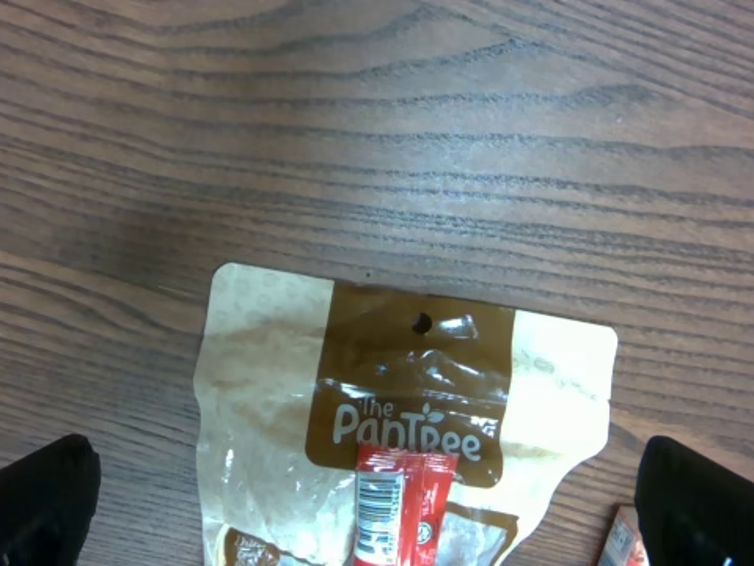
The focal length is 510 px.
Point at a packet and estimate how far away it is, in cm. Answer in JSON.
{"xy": [344, 367], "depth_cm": 18.0}
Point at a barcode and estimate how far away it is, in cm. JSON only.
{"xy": [379, 486], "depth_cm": 17.2}
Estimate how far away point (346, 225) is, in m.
0.186
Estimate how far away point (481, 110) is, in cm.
18.1
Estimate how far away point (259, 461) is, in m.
0.180
